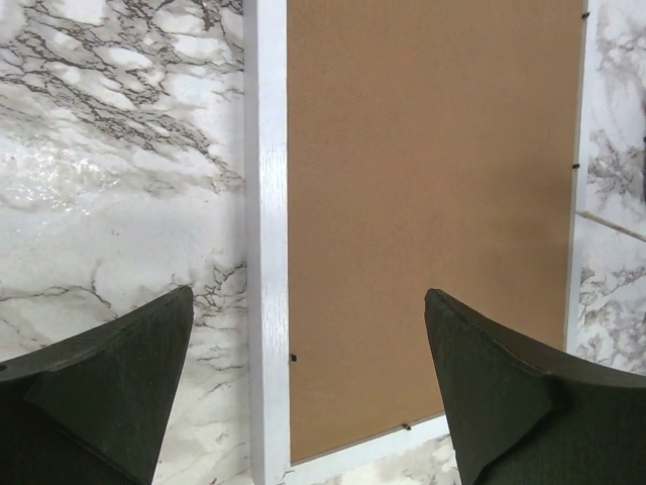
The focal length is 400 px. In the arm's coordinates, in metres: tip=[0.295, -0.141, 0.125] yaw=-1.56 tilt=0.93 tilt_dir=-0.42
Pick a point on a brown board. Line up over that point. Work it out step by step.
Brown board: pixel (434, 110)
Where the gripper would land: (226, 268)
Gap right in the image ≈ 0.151 m
Gap up in the image ≈ 0.113 m
Image right, in the arm's axes = (cos(yaw), sin(yaw)) = (cos(-1.56), sin(-1.56)) = (0.011, -1.000)
Image up, in the arm's axes = (-sin(yaw), cos(yaw)) = (1.000, 0.011)
Move = gap right · image right + gap up · image up = 0.151 · (0.011, -1.000) + 0.113 · (1.000, 0.011) = (0.115, -0.150) m
New position = tip + move = (0.295, -0.141) + (0.115, -0.150) = (0.410, -0.291) m
Distance to move = √(0.115² + (-0.150)²) = 0.189 m
Lined up before the move (within 0.02 m)? 0.189 ≥ 0.02, so no
